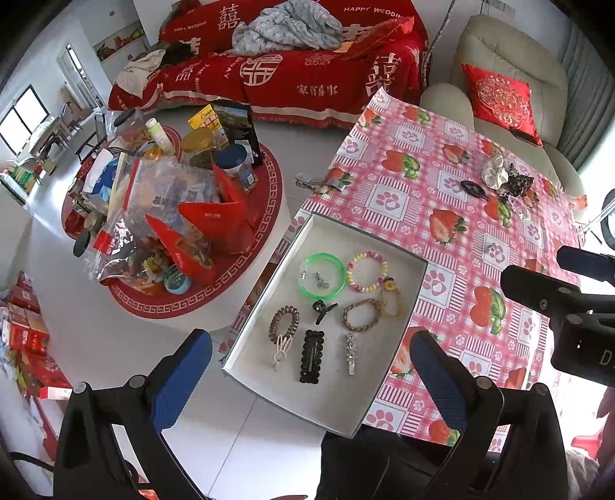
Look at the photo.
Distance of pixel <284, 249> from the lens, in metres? 0.402 metres or so.
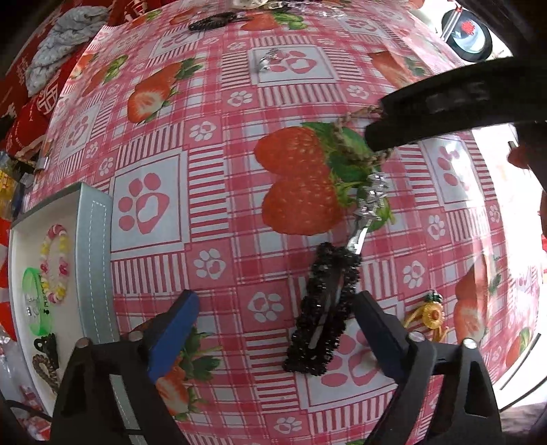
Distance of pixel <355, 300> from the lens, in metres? 0.104 metres or so.
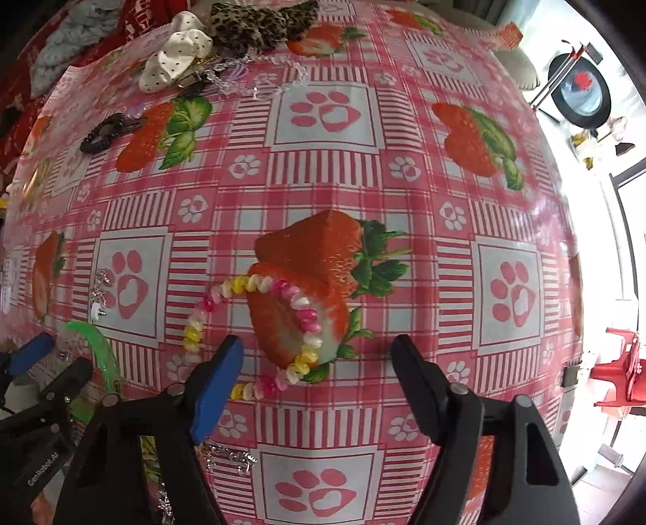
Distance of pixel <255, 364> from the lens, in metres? 0.120 metres or so.
